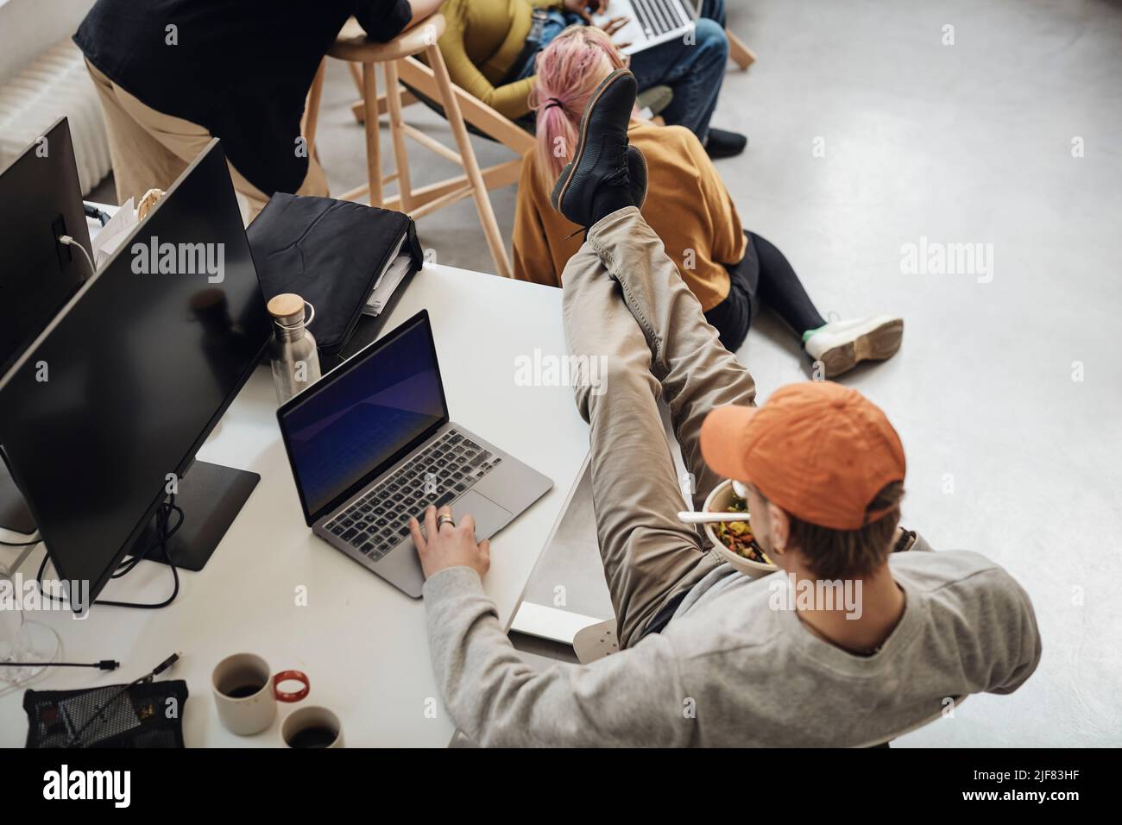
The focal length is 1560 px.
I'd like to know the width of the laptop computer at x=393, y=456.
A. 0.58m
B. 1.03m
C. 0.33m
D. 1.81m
C
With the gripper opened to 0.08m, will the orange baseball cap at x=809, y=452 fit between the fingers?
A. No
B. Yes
A
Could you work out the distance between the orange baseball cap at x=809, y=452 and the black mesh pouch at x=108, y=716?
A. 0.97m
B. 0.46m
A
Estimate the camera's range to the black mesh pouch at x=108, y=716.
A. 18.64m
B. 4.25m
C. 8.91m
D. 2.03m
D
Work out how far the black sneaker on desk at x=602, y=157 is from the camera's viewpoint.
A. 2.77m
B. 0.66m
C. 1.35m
A
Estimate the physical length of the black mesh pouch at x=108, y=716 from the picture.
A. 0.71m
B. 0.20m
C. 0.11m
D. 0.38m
B
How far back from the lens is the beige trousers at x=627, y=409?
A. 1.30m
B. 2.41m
B
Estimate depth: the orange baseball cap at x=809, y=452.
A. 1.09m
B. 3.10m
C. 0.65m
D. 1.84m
D
